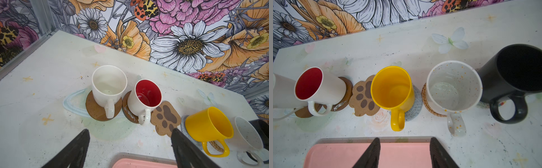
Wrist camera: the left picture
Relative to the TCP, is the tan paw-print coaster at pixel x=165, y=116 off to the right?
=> yes
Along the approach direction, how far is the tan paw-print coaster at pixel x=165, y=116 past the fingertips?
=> 7.4 inches
